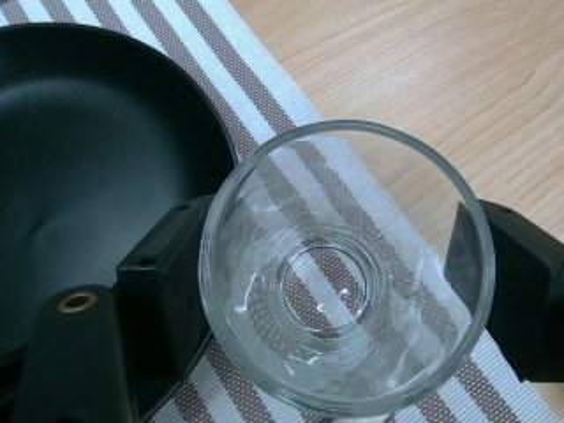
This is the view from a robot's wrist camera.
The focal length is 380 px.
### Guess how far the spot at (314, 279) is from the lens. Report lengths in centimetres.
18.0

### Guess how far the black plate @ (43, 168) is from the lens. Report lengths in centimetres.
20.8

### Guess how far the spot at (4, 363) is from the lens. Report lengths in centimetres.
6.8

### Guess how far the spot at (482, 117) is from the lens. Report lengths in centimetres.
20.4

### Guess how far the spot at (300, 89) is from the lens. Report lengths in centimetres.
21.5

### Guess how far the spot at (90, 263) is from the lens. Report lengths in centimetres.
19.5

